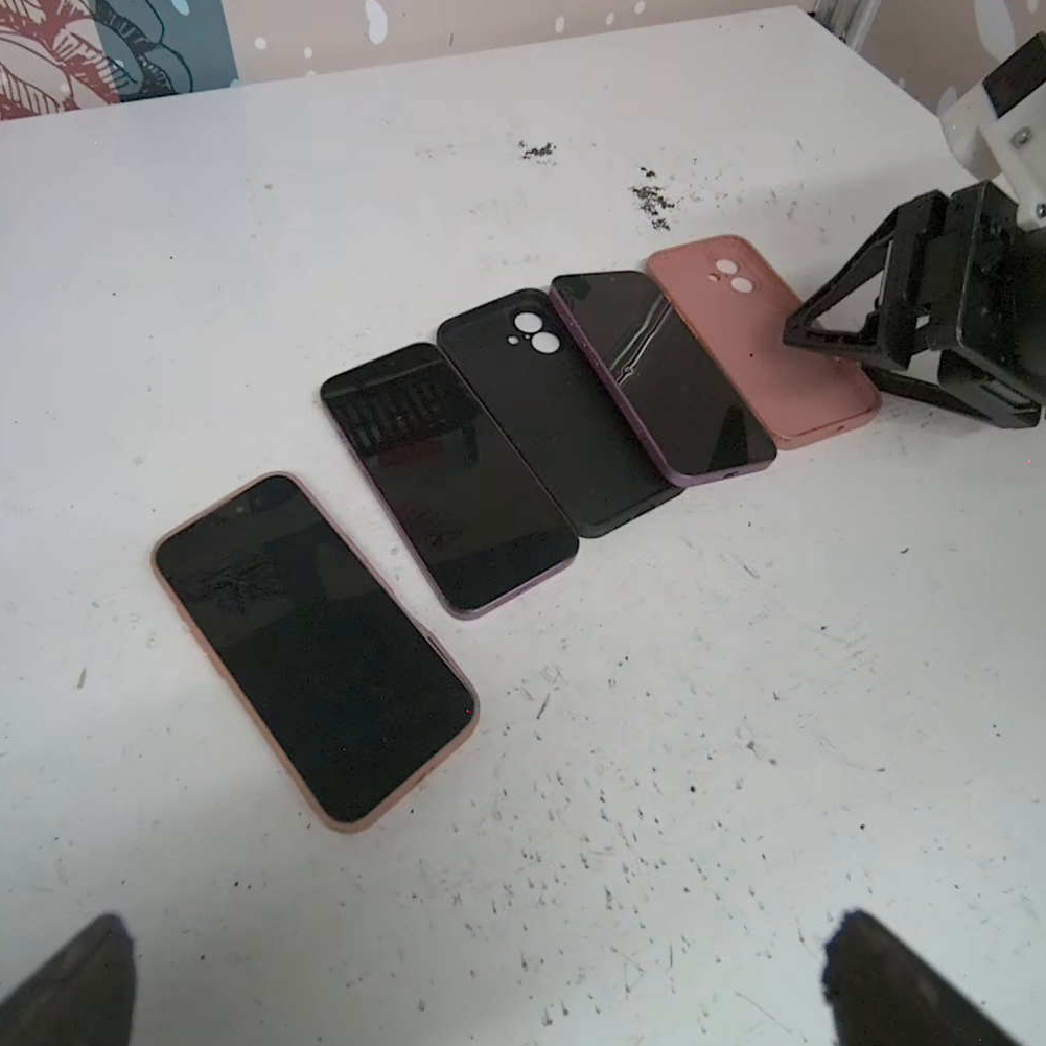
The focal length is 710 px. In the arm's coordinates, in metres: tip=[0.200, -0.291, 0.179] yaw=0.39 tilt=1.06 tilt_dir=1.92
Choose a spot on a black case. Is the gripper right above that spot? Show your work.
Black case: pixel (551, 412)
Going straight down, the gripper lands at: (428, 1015)
Error right in the image ≈ 0.057 m
Error up in the image ≈ 0.254 m
Image right, in the arm's axes = (cos(yaw), sin(yaw)) = (cos(0.39), sin(0.39)) = (0.925, 0.380)
Image up, in the arm's axes = (-sin(yaw), cos(yaw)) = (-0.380, 0.925)
Move = error right * image right + error up * image up = 0.057 * (0.925, 0.380) + 0.254 * (-0.380, 0.925) = (-0.044, 0.257) m
Goal = tip + move = (0.200, -0.291) + (-0.044, 0.257) = (0.156, -0.034) m
Distance to move = sqrt((-0.044)^2 + 0.257^2) = 0.261 m
Lined up (within 0.02 m)? 0.261 >= 0.02, so no
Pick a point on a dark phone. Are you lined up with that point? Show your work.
Dark phone: pixel (666, 389)
Going straight down, the gripper lands at: (428, 1015)
Error right in the image ≈ 0.121 m
Error up in the image ≈ 0.271 m
Image right, in the arm's axes = (cos(yaw), sin(yaw)) = (cos(0.39), sin(0.39)) = (0.925, 0.380)
Image up, in the arm's axes = (-sin(yaw), cos(yaw)) = (-0.380, 0.925)
Move = error right * image right + error up * image up = 0.121 * (0.925, 0.380) + 0.271 * (-0.380, 0.925) = (0.009, 0.297) m
Goal = tip + move = (0.200, -0.291) + (0.009, 0.297) = (0.209, 0.006) m
Distance to move = sqrt(0.009^2 + 0.297^2) = 0.297 m
Lined up (within 0.02 m)? 0.297 >= 0.02, so no
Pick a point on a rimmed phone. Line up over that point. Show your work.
Rimmed phone: pixel (314, 650)
Going straight down, the gripper lands at: (428, 1015)
Error right in the image ≈ -0.050 m
Error up in the image ≈ 0.119 m
Image right, in the arm's axes = (cos(yaw), sin(yaw)) = (cos(0.39), sin(0.39)) = (0.925, 0.380)
Image up, in the arm's axes = (-sin(yaw), cos(yaw)) = (-0.380, 0.925)
Move = error right * image right + error up * image up = -0.050 * (0.925, 0.380) + 0.119 * (-0.380, 0.925) = (-0.091, 0.091) m
Goal = tip + move = (0.200, -0.291) + (-0.091, 0.091) = (0.109, -0.200) m
Distance to move = sqrt((-0.091)^2 + 0.091^2) = 0.129 m
Lined up already (within 0.02 m)? 0.129 >= 0.02, so no
